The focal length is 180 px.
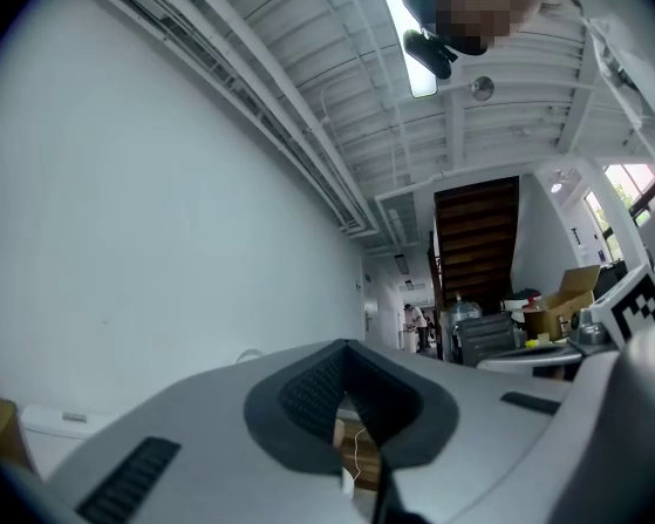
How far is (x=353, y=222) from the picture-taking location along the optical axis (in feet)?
8.060

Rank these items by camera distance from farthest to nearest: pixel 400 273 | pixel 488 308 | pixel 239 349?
pixel 400 273
pixel 488 308
pixel 239 349

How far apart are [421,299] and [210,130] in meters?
5.116

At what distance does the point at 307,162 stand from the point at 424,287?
451.8cm

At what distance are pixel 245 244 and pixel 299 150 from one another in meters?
1.057

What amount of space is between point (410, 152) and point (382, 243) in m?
1.889

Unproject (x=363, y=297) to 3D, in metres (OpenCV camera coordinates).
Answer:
(0.606, 0.596, 2.897)

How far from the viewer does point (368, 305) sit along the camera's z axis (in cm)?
301.2

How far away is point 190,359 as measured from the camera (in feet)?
2.158

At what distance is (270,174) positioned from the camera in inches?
53.92

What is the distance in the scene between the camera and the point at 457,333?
1376 millimetres

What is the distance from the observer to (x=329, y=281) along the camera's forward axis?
197.3 centimetres

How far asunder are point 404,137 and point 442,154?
0.672 meters

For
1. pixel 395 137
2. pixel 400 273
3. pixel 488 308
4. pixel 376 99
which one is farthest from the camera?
pixel 400 273

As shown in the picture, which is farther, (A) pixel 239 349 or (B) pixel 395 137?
(B) pixel 395 137

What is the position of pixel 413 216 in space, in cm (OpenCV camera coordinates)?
(137.9, -74.4, 261.5)

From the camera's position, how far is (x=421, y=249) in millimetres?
3295

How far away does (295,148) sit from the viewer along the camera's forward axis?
1.454 meters

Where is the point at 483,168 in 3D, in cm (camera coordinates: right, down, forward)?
(168.3, -103.2, 137.1)

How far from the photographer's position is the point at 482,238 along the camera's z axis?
2.103m

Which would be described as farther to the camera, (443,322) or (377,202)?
(443,322)

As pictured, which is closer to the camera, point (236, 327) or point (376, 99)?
point (236, 327)

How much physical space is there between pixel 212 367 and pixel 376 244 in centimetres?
317.7
